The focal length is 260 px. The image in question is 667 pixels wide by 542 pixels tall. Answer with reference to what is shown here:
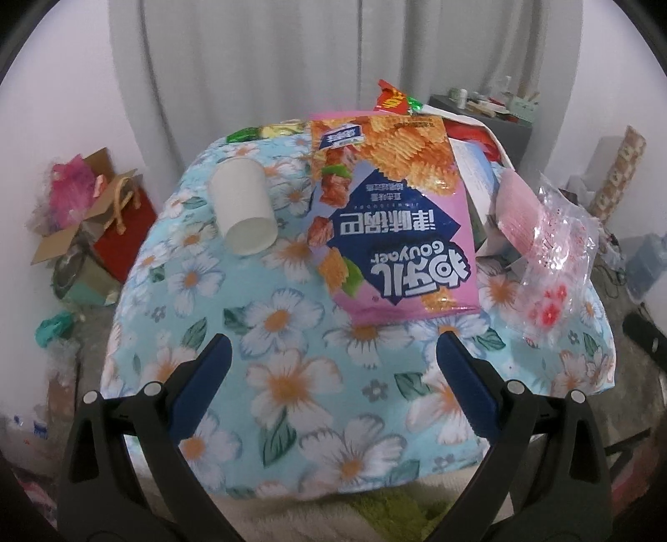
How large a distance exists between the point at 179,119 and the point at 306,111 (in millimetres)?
597

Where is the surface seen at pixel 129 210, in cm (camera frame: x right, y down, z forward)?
(-83.3, -22.5, 77.4)

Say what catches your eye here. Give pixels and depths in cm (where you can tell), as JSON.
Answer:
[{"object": "blue floral cloth", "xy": [287, 375], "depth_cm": 16.2}, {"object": "white paper cup", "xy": [244, 209], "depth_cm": 20.7}, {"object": "pink chips bag", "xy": [396, 217], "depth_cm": 19.7}, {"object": "clear plastic bag", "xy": [553, 249]}, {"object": "fluffy green cloth", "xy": [396, 508]}]

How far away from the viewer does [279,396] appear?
0.152 metres

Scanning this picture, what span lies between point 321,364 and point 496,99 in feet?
5.303

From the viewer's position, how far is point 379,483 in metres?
0.114

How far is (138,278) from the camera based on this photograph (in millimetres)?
211

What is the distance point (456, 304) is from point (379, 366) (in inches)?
2.87

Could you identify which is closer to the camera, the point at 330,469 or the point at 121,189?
the point at 330,469

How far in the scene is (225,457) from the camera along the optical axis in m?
0.121

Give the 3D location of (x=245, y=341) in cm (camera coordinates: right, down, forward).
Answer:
(-6.6, 5.5, 17.6)

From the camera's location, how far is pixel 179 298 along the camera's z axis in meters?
0.197

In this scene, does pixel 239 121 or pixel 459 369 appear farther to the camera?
pixel 239 121

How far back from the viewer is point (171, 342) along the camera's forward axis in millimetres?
171

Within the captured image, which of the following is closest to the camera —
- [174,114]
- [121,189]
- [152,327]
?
[152,327]

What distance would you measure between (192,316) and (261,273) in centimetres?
7.1

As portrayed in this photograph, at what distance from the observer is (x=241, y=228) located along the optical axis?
20.9 centimetres

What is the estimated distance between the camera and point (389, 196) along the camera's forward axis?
0.200m
